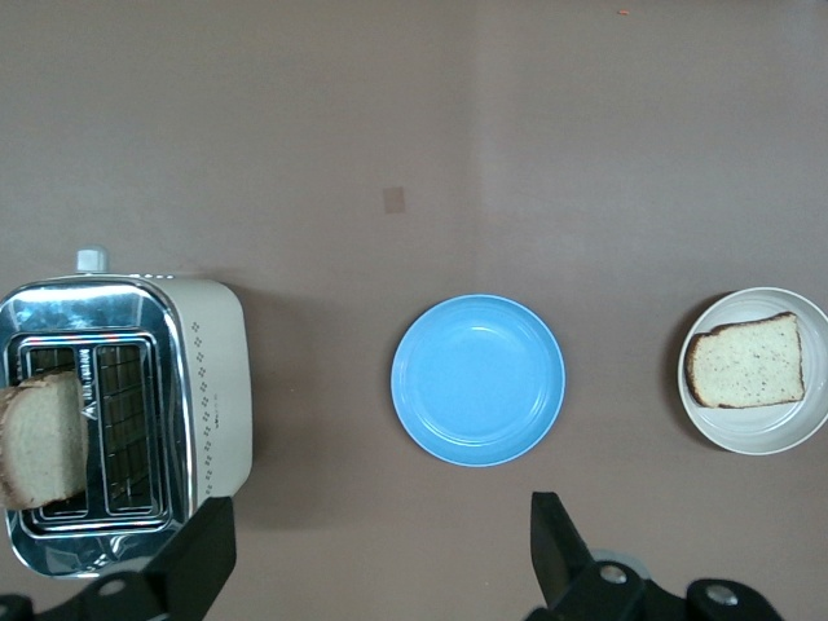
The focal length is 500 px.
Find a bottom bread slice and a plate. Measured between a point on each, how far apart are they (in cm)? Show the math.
Bottom bread slice: pixel (740, 365), depth ≈ 58.2 cm
Plate: pixel (479, 378), depth ≈ 58.5 cm
Difference across the image ≈ 30.7 cm
Depth difference = 58.5 − 58.2 = 0.3 cm
Total distance = √(difference across the image² + depth difference²) = √(30.7² + 0.3²) = 30.7 cm
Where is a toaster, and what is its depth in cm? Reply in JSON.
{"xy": [153, 343], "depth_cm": 39.9}
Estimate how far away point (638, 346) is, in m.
0.596
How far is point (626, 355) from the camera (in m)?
0.596
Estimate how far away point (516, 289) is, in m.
0.587
